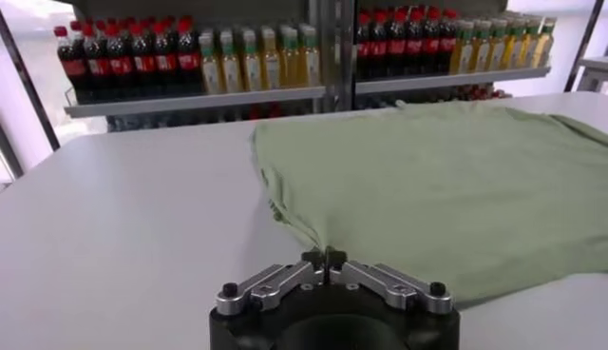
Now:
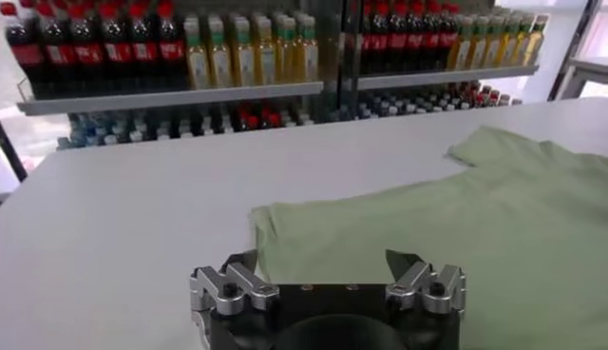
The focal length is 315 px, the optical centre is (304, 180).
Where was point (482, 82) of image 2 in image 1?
[495, 86]
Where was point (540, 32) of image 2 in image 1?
[548, 34]
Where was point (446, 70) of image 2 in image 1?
[449, 74]
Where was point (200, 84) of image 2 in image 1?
[213, 89]
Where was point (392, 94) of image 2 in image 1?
[397, 98]
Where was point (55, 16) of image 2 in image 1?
[96, 36]
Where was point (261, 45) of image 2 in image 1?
[267, 54]
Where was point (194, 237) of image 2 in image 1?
[161, 191]
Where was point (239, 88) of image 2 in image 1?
[248, 93]
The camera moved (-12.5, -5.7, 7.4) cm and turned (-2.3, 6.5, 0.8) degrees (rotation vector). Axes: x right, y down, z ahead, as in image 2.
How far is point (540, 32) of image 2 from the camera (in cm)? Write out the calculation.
Match in image 1: (548, 34)
Lens distortion: small
Corrected for the turn = (548, 34) rotated by (2.3, -6.5, -0.8) degrees = (497, 27)
Disparity in x = 497 - 540 = -43 px
Pixels from centre = 497 - 304 = 193 px
Depth = (focal length * move right - pixels from centre * move ahead) / disparity = (315 * (-12.5) - 193 * 7.4) / (-43) = (-3937.5 - 1428.2) / (-43) = -5365.7 / (-43) = 124.8 cm
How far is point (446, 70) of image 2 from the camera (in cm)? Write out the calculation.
Match in image 1: (449, 74)
Lens distortion: small
Corrected for the turn = (449, 74) rotated by (2.3, -6.5, -0.8) degrees = (408, 63)
Disparity in x = 408 - 446 = -38 px
Pixels from centre = 408 - 304 = 104 px
Depth = (focal length * move right - pixels from centre * move ahead) / disparity = (315 * (-12.5) - 104 * 7.4) / (-38) = (-3937.5 - 769.6) / (-38) = -4707.1 / (-38) = 123.9 cm
